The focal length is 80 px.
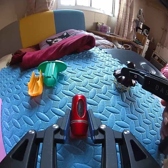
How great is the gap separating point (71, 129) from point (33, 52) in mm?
295

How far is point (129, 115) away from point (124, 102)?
0.030 m

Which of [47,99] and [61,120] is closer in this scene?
[61,120]

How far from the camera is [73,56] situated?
0.283 metres

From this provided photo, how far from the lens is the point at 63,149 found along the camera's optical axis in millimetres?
83

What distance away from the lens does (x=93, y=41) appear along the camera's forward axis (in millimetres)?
294

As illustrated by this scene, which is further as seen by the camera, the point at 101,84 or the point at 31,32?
the point at 31,32

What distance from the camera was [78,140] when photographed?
0.096 meters

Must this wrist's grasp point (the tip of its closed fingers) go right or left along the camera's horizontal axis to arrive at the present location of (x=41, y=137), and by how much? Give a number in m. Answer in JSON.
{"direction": "left", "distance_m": 0.031}

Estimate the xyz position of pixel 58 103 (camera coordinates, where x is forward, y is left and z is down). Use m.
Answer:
(0.140, 0.048, 0.036)

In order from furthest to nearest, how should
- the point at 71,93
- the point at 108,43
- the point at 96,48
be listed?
the point at 108,43, the point at 96,48, the point at 71,93

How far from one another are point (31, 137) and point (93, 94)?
13.5 centimetres

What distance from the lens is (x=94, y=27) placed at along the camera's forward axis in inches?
43.69

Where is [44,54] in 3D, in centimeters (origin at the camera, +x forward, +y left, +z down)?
(23.4, 13.0, -10.3)

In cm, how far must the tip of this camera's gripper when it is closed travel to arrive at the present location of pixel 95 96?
5.0

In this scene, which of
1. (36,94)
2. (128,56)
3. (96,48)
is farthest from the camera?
(128,56)

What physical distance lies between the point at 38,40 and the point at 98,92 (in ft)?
2.683

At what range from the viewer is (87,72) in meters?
0.214

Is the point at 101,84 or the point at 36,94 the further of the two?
the point at 101,84

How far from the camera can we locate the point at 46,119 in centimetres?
11.5

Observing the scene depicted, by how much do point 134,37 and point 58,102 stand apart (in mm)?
1908

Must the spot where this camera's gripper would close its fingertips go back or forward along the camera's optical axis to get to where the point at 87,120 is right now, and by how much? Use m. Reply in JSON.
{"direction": "back", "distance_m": 0.026}

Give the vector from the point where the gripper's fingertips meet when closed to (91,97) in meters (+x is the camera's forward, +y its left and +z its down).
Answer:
(0.029, -0.023, -0.019)

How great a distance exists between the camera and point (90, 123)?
86 mm

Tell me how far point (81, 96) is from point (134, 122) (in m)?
0.118

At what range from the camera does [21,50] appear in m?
0.348

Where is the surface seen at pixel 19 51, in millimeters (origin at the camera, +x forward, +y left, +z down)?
(344, 395, -216)
